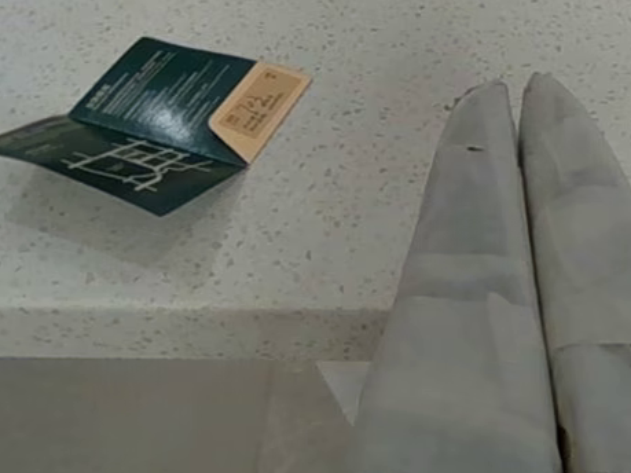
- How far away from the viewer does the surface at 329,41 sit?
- Approximately 46.8 centimeters.
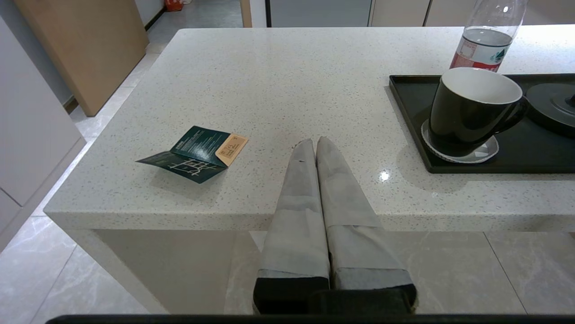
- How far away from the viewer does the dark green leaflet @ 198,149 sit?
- Approximately 43.4 centimeters.
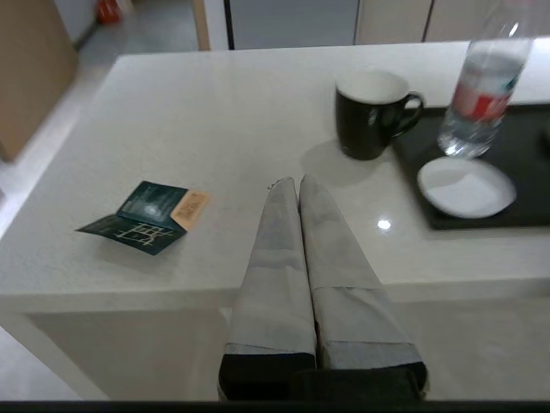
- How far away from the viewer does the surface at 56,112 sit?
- Approximately 238.5 centimeters.
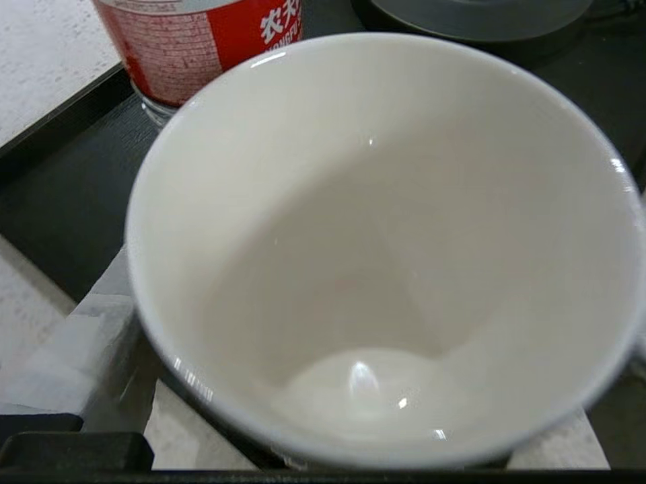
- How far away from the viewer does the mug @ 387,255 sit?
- Approximately 15.0 centimeters.
